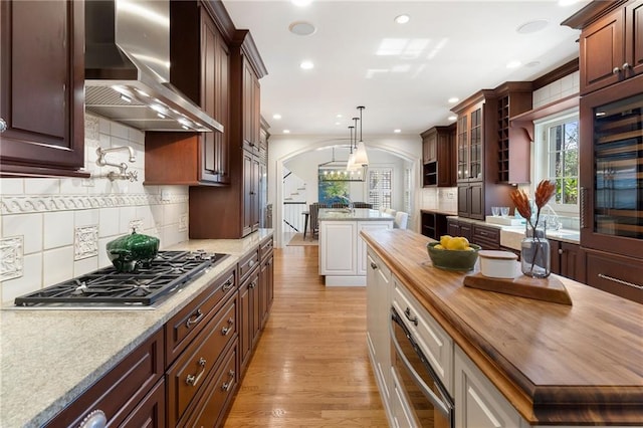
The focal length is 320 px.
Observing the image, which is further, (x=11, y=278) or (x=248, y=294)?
(x=248, y=294)

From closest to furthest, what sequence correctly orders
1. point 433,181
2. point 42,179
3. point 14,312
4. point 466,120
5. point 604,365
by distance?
point 604,365, point 14,312, point 42,179, point 466,120, point 433,181

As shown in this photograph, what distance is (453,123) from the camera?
6.54 metres

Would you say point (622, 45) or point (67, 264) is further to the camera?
point (622, 45)

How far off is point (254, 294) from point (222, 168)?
1048 millimetres

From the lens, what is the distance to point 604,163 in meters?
2.37

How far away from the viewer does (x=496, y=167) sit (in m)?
4.62

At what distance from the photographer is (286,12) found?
2551 mm

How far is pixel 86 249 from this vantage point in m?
1.60

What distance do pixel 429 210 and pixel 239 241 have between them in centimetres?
552

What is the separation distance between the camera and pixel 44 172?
0.86 m

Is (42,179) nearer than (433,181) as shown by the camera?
Yes

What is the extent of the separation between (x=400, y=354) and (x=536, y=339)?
79 cm

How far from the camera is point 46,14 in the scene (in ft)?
2.82

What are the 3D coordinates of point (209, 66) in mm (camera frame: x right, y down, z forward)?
(-810, -1064, 2340)

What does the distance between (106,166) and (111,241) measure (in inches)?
17.3

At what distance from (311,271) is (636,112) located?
434cm

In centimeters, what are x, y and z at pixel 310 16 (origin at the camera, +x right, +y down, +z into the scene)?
(-9, -159, 261)

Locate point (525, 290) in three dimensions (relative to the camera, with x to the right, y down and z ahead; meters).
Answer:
(0.65, 0.25, 1.03)

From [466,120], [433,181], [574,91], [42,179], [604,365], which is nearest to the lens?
[604,365]

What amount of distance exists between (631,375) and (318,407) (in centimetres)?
176

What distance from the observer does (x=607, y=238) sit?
7.65ft

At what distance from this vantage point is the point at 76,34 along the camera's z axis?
960 mm
